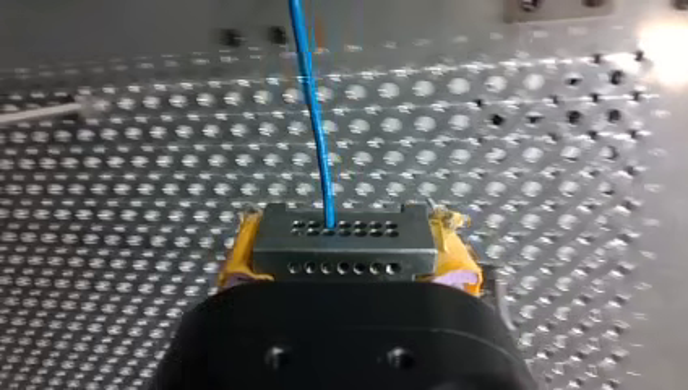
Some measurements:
Q: Who's closer to the camera, the surface at <73, 298> or the surface at <672, 320>?
A: surface at <672, 320>
Q: Which one is farther, camera-wise: the surface at <318, 182> or the surface at <515, 46>?
A: surface at <318, 182>
Q: Distance of the surface at <103, 129> from the lens? I need it in millimetres.
A: 345
Q: the depth at the surface at <20, 267>? I need it in millimetres.
A: 406
Q: What's the camera depth reading for the surface at <495, 62>? I need it in millimetres.
A: 271
Q: What's the 3D distance the surface at <318, 182> to the surface at <73, 298>? I need it in millimetres.
A: 239
